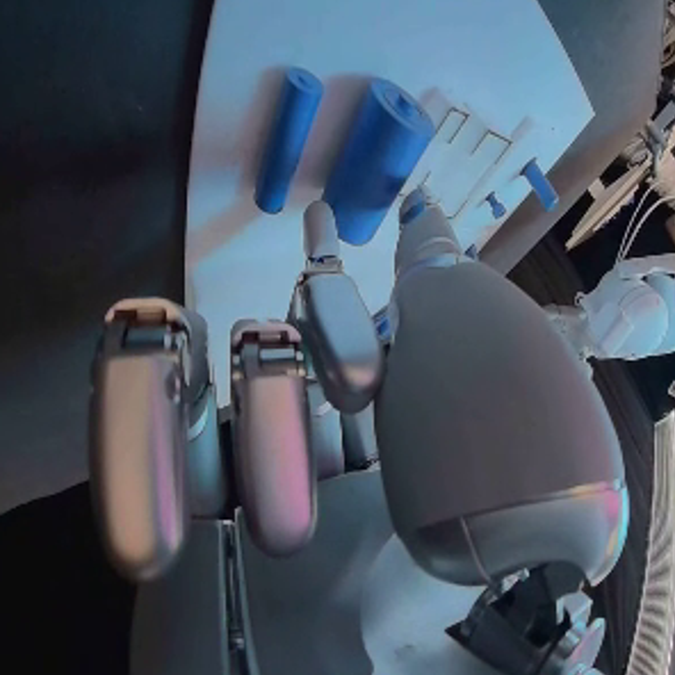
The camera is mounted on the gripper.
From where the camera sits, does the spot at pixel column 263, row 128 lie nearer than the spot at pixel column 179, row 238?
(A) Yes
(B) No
A
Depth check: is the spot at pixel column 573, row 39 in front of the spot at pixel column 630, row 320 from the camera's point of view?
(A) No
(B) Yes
B
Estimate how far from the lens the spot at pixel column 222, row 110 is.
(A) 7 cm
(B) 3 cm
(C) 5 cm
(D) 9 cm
D
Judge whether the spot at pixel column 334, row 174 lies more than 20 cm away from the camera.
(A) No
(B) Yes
A
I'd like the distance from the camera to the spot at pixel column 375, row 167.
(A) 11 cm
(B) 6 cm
A
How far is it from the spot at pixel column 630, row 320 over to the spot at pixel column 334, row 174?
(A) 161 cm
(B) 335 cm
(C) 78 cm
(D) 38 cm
D
